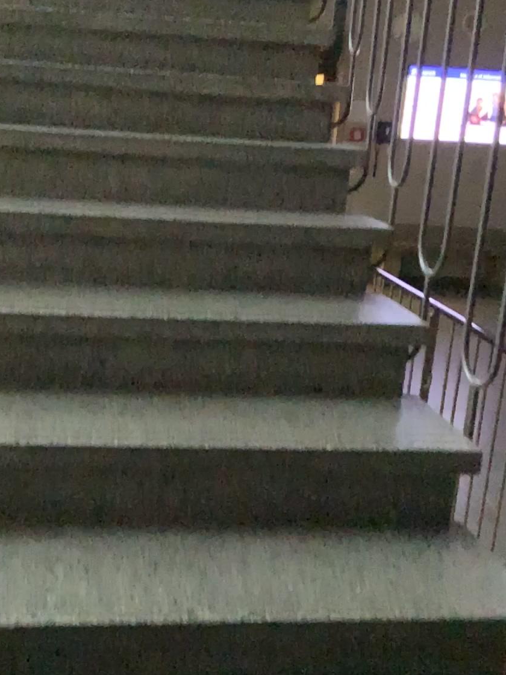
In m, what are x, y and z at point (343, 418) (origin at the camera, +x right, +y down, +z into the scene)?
(0.17, 0.16, 1.84)

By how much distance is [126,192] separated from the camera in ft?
7.71

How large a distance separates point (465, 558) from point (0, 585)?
2.64ft

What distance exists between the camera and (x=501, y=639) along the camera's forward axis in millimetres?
1461

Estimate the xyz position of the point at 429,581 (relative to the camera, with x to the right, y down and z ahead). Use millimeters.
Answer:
(286, 396, 1557)

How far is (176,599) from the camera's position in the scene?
141 cm

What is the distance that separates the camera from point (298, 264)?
225 cm

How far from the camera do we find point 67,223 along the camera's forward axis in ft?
6.96

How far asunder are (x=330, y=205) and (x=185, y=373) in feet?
2.48

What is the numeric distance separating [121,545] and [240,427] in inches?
12.0

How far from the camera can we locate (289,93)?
2.80 meters

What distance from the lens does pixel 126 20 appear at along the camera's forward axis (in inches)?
119

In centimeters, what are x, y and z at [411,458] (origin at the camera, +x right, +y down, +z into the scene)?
(27, 21, 167)

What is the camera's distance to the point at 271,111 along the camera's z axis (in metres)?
2.72

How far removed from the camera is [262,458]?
163 cm

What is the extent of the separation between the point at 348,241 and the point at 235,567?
3.25 ft
